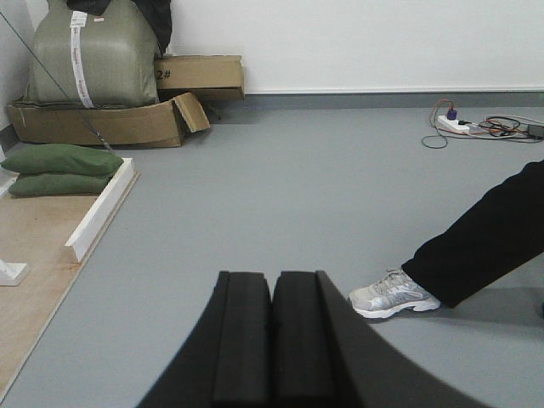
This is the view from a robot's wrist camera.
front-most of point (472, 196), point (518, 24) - Point (472, 196)
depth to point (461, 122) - 241 cm
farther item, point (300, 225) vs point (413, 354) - Point (300, 225)
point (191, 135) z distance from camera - 243 cm
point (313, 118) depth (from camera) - 258 cm
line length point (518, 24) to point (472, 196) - 125 cm
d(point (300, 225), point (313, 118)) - 110 cm
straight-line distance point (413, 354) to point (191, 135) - 171 cm
